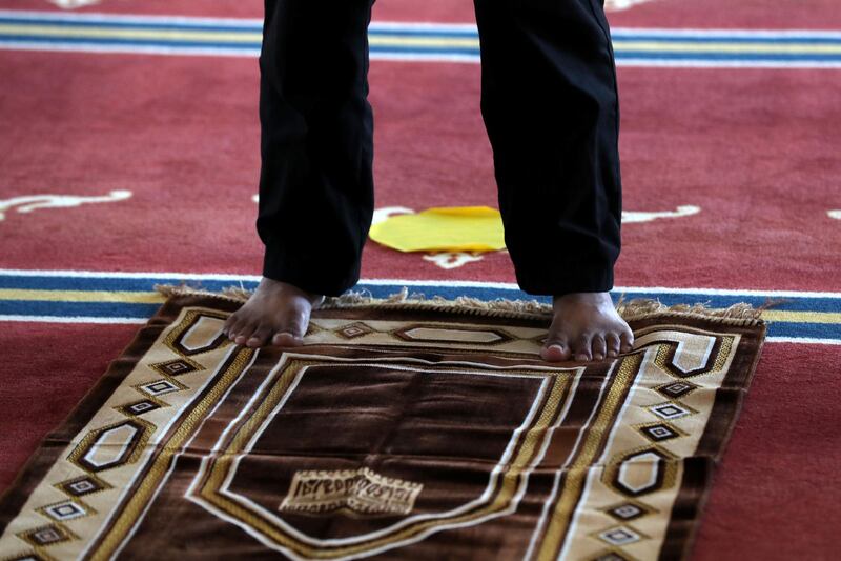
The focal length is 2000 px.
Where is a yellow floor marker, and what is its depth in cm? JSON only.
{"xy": [443, 231], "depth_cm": 255.8}
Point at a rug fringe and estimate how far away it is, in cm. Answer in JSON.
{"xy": [499, 304], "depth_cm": 228.9}
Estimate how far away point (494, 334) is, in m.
2.236
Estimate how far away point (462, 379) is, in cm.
211.7
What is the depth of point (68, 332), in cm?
230.6
